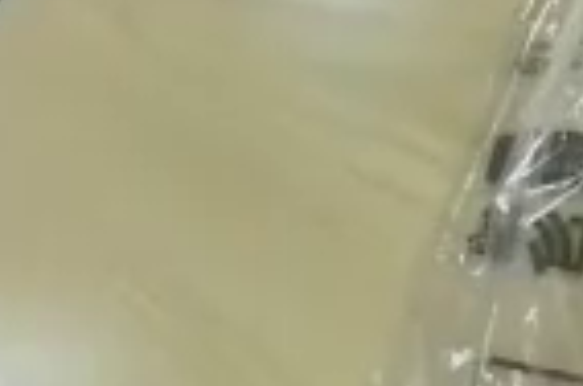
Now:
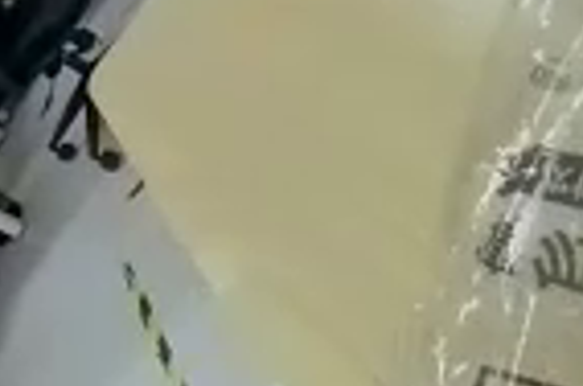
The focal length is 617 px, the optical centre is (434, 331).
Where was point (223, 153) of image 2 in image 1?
out of view
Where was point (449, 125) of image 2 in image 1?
[188, 195]
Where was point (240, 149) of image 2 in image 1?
[12, 236]
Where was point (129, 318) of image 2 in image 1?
out of view
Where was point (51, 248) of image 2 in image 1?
out of view
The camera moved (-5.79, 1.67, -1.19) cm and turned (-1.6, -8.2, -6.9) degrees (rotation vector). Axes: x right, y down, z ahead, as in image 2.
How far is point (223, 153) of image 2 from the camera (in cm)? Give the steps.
In image 1: out of view, so can't triangulate
Depth: about 30.5 cm
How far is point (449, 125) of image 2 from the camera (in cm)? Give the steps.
In image 1: (188, 195)
Lens distortion: too large to triangulate
Depth: about 23.7 cm
